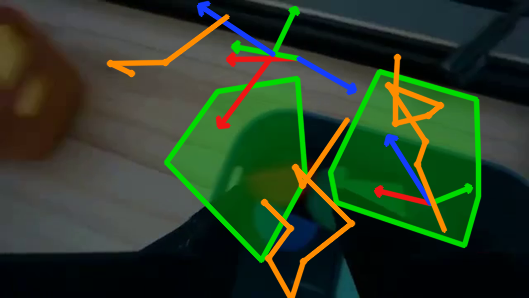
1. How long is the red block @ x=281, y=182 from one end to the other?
~3.9 centimetres
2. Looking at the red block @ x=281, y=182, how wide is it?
~2.6 centimetres
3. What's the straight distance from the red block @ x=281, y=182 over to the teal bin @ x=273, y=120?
~3.9 centimetres
